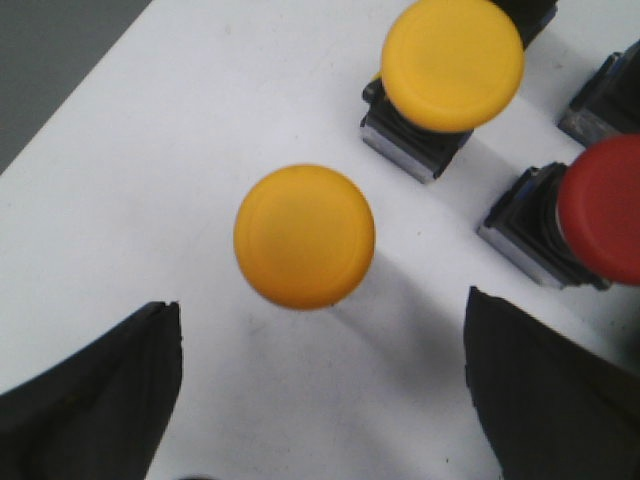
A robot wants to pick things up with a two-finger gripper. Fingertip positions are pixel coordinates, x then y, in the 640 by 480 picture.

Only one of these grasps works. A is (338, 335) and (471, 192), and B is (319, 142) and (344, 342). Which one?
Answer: B

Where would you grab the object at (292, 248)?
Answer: [[239, 309], [380, 177]]

